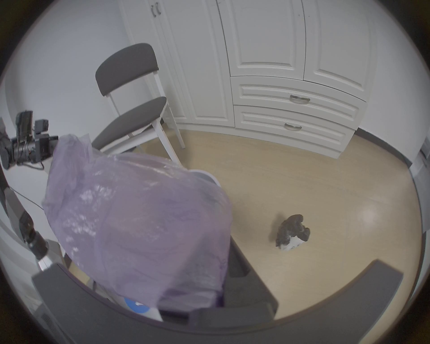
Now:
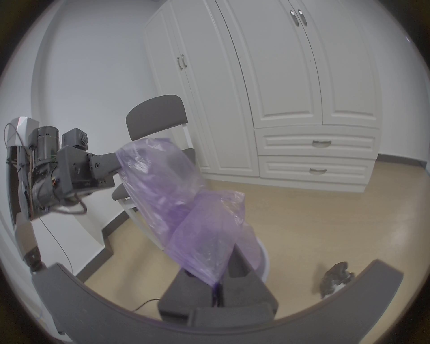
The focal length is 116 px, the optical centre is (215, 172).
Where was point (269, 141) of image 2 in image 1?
[244, 90]
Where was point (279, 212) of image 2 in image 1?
[249, 162]
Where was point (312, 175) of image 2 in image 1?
[287, 131]
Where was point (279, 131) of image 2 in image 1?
[256, 81]
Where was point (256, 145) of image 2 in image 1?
[232, 94]
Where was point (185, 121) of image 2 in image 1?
[156, 69]
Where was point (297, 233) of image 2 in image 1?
[263, 183]
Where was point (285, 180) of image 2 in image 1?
[260, 133]
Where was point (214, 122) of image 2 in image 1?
[189, 69]
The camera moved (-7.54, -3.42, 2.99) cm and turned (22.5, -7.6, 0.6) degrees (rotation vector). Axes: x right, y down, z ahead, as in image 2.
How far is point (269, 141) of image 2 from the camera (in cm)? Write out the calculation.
In image 1: (244, 90)
Lens distortion: too large to triangulate
Depth ≈ 66.7 cm
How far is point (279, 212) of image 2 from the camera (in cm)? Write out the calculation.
In image 1: (249, 162)
Lens distortion: too large to triangulate
Depth ≈ 61.3 cm
